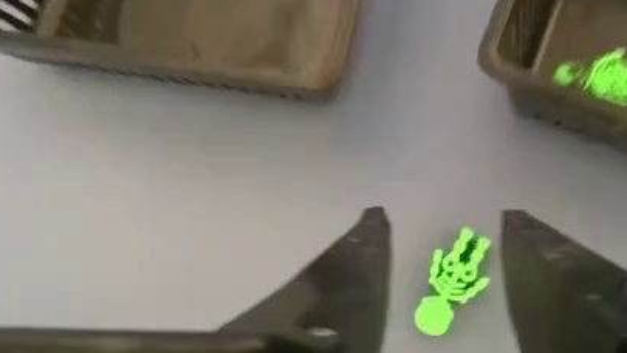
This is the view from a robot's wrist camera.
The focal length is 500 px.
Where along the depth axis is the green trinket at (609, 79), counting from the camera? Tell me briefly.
6.0 in from the camera.

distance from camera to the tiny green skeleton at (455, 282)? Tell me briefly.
Estimated at 6.2 in.

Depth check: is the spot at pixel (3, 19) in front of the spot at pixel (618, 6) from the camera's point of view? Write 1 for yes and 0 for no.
0

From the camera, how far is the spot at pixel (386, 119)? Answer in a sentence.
The spot at pixel (386, 119) sits about 7.1 in away.

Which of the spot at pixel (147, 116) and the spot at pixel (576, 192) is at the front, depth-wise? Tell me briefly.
Closer: the spot at pixel (576, 192)

